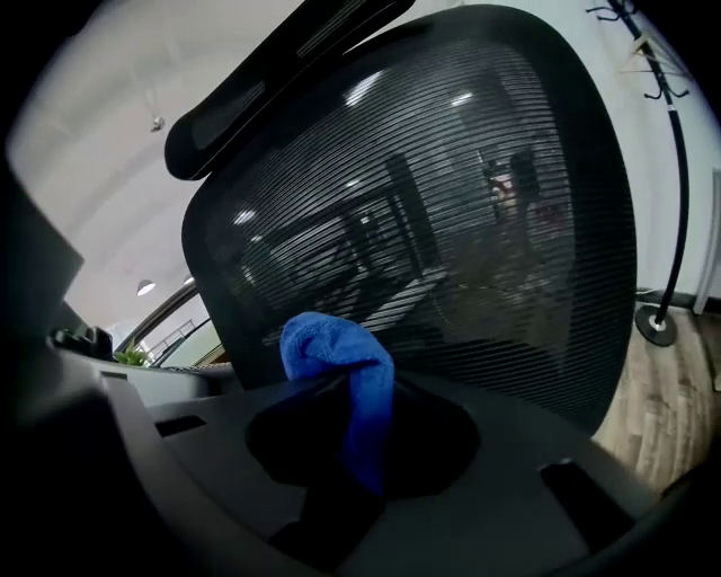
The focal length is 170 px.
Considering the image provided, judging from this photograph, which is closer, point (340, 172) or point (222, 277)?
point (340, 172)

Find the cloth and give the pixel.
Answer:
[332,344]

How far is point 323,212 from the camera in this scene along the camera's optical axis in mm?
148

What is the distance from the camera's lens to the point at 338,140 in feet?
0.40

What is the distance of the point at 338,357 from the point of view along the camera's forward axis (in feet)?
0.27

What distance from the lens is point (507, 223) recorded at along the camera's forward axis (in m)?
0.10

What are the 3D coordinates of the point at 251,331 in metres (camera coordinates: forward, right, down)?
(0.210, -0.160, 0.065)

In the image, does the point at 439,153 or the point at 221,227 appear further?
the point at 221,227

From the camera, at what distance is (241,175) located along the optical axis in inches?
6.23

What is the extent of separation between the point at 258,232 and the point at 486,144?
23.2 centimetres

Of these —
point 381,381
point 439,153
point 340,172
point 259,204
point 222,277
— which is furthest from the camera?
point 222,277

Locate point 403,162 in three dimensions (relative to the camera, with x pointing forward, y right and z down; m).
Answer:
(0.117, 0.030, -0.098)

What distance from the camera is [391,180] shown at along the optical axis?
4.89 inches

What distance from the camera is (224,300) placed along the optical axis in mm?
211

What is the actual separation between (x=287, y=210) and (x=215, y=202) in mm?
141

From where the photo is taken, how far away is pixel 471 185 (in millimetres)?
103

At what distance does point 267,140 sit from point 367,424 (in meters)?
0.27

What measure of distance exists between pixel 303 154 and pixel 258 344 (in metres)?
0.24
